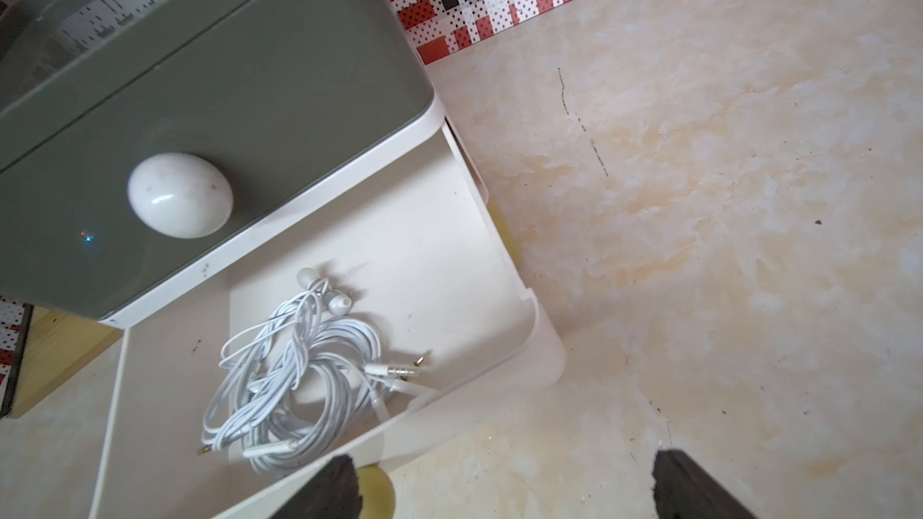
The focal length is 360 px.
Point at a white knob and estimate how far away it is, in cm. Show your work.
Location: (179, 192)
Edge pixels: (180, 153), (180, 238)
Size in the image = 238 - 153 = 85 px
Physical size ≈ 3.0 cm
Distance from the camera = focal length · physical size / size in the image = 360 · 3.0 / 85 = 12.7 cm
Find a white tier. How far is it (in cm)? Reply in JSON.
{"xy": [469, 229], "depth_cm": 21.2}
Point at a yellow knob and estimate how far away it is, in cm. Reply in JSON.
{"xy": [375, 505], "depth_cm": 13.7}
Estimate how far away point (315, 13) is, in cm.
12.1
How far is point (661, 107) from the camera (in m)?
0.307
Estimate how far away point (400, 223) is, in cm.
23.0
